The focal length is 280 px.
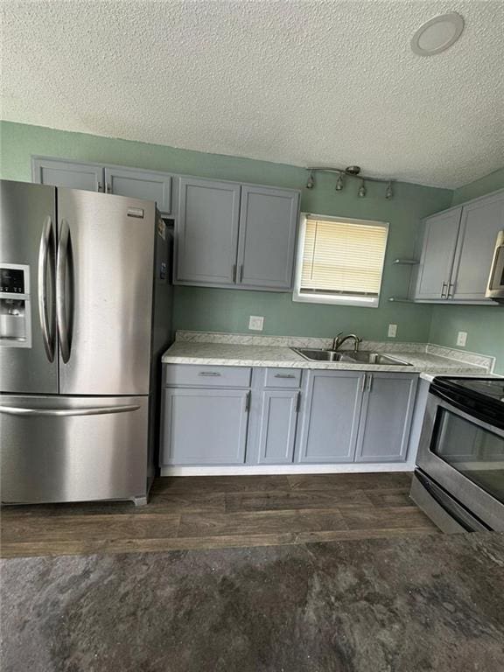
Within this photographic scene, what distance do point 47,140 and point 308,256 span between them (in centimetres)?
227

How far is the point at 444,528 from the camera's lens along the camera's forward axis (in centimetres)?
167

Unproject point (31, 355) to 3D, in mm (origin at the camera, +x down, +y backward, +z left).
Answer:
(110, -1552, 1228)

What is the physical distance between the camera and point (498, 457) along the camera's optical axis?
1.42 m

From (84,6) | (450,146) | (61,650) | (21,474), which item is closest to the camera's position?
(61,650)

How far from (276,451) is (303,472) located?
0.32 metres

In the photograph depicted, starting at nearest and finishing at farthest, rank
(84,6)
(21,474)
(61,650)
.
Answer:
(61,650)
(84,6)
(21,474)

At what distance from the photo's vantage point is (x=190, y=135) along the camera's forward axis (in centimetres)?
208

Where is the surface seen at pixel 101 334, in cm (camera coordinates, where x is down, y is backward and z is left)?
(-1, -159, 87)

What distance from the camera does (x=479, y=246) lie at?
200cm

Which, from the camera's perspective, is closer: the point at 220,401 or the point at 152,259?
the point at 152,259

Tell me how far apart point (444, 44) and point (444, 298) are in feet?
5.26

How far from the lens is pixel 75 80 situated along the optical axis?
1.61m

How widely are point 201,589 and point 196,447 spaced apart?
5.60 feet

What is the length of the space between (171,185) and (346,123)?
1259mm

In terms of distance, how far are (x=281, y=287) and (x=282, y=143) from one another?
107cm

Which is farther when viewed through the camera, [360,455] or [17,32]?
[360,455]

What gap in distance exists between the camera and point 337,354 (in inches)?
98.9

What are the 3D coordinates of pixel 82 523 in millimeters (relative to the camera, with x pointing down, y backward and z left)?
(1113, -1648, 1004)

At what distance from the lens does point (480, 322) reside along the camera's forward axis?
7.41 ft

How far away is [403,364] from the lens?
2.17m

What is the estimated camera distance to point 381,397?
213 centimetres
